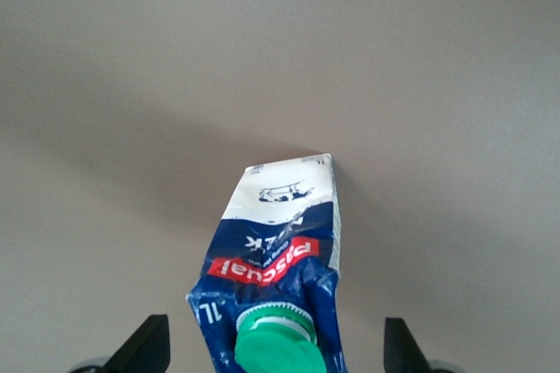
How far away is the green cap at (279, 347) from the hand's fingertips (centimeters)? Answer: The green cap at (279, 347) is 3.4 cm away.
